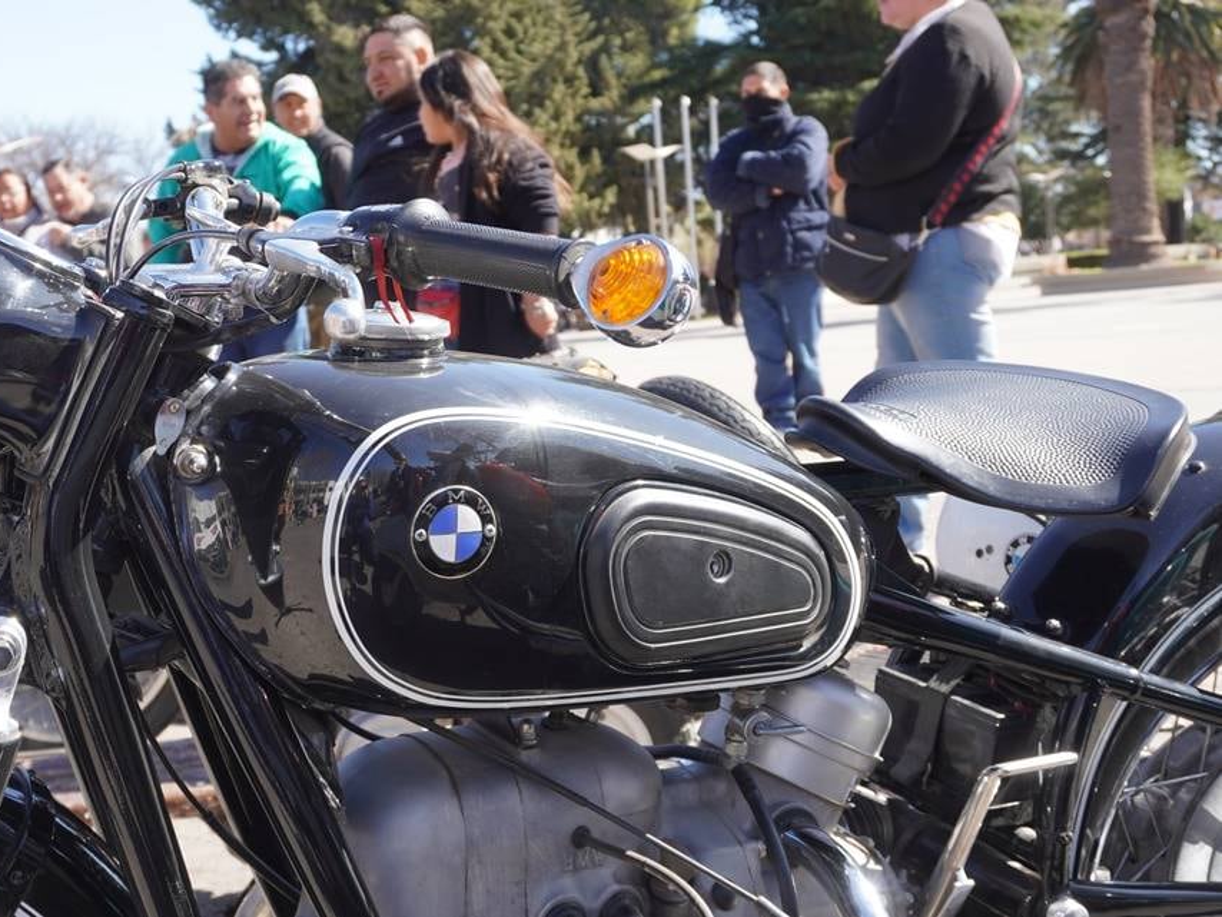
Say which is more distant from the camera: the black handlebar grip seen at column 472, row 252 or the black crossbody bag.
black crossbody bag
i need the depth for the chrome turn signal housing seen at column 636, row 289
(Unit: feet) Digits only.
4.1
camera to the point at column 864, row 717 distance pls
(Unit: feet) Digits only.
5.2
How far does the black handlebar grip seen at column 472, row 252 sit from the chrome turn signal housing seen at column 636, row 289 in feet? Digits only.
0.4
